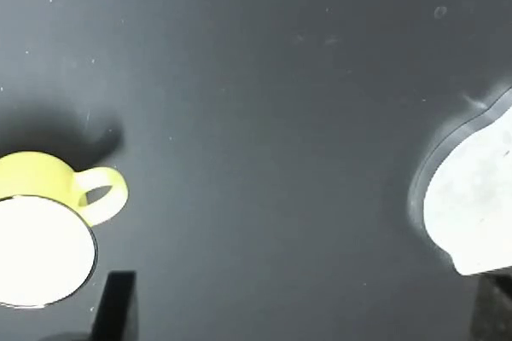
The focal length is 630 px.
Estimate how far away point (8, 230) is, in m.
0.428
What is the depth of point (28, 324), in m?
0.582
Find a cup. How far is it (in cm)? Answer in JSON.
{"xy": [27, 245], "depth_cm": 43.6}
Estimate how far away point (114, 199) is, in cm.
45.1
